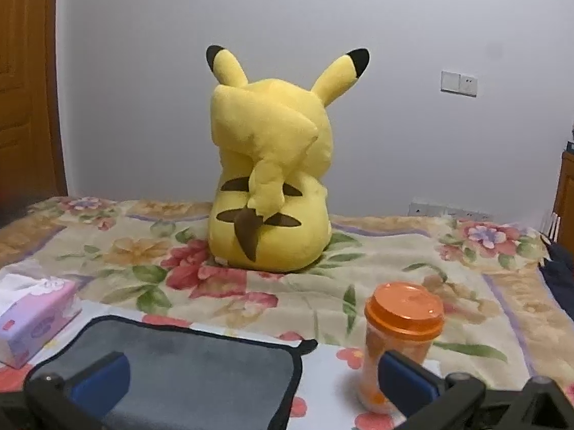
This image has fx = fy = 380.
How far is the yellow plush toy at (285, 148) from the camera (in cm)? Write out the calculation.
Physical span: about 35.7 cm
Edges: (283, 272), (287, 82)
Span in the image = sqrt((287 - 283)^2 + (272 - 82)^2) = 190 px
Distance from the camera = focal length * physical span / span in the image = 380 * 35.7 / 190 = 71.4 cm
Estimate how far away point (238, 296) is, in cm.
64.4
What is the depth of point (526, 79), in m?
1.198
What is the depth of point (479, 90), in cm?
129.6
